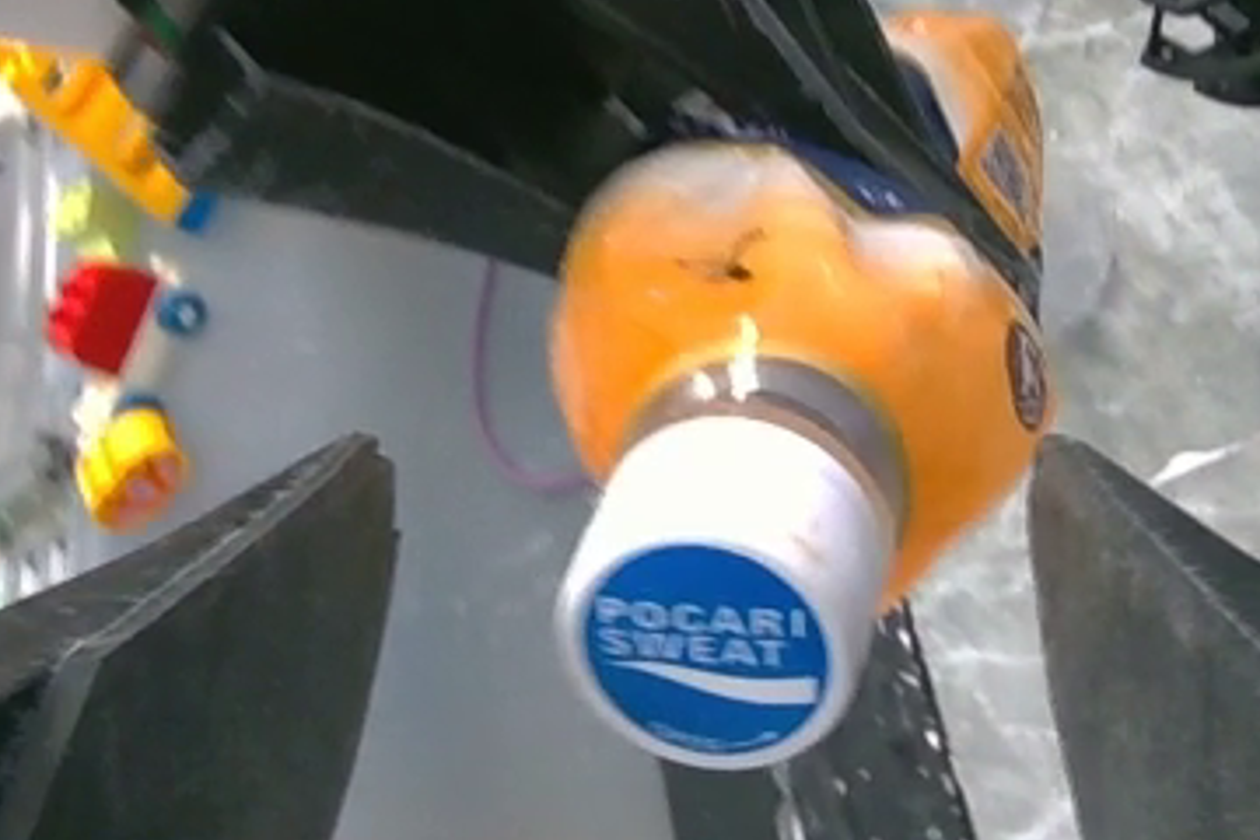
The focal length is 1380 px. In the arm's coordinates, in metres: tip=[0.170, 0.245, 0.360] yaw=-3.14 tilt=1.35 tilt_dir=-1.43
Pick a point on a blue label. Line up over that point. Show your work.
Blue label: at (701, 645)
Where the gripper would land: (711, 460)
Gap right in the picture ≈ 0.005 m
Gap up in the picture ≈ -0.022 m
Picture right, in the arm's axes = (cos(yaw), sin(yaw)) = (cos(-3.14), sin(-3.14)) = (-1.000, -0.002)
Picture up, in the arm's axes = (-sin(yaw), cos(yaw)) = (0.002, -1.000)
Move = gap right × picture right + gap up × picture up = 0.005 × (-1.000, -0.002) + (-0.022) × (0.002, -1.000) = (-0.005, 0.022) m
Goal = tip + move = (0.170, 0.245) + (-0.005, 0.022) = (0.165, 0.267) m
Distance to move = √((-0.005)² + 0.022²) = 0.023 m
Lined up to begin with (within 0.02 m)? 0.023 ≥ 0.02, so no
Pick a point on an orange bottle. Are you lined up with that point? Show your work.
Orange bottle: at (799, 376)
Where the gripper would land: (711, 460)
Gap right in the picture ≈ 0.010 m
Gap up in the picture ≈ 0.008 m
Picture right, in the arm's axes = (cos(yaw), sin(yaw)) = (cos(-3.14), sin(-3.14)) = (-1.000, -0.002)
Picture up, in the arm's axes = (-sin(yaw), cos(yaw)) = (0.002, -1.000)
Move = gap right × picture right + gap up × picture up = 0.010 × (-1.000, -0.002) + 0.008 × (0.002, -1.000) = (-0.010, -0.008) m
Goal = tip + move = (0.170, 0.245) + (-0.010, -0.008) = (0.160, 0.237) m
Distance to move = √((-0.010)² + (-0.008)²) = 0.013 m
Lined up (within 0.02 m)? 0.013 < 0.02, so yes
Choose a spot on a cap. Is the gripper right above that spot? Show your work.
Cap: at (729, 568)
Where the gripper would land: (711, 460)
Gap right in the picture ≈ 0.011 m
Gap up in the picture ≈ -0.017 m
Picture right, in the arm's axes = (cos(yaw), sin(yaw)) = (cos(-3.14), sin(-3.14)) = (-1.000, -0.002)
Picture up, in the arm's axes = (-sin(yaw), cos(yaw)) = (0.002, -1.000)
Move = gap right × picture right + gap up × picture up = 0.011 × (-1.000, -0.002) + (-0.017) × (0.002, -1.000) = (-0.011, 0.017) m
Goal = tip + move = (0.170, 0.245) + (-0.011, 0.017) = (0.159, 0.262) m
Distance to move = √((-0.011)² + 0.017²) = 0.02025 m
Lined up (within 0.02 m)? 0.02025 ≥ 0.02, so no
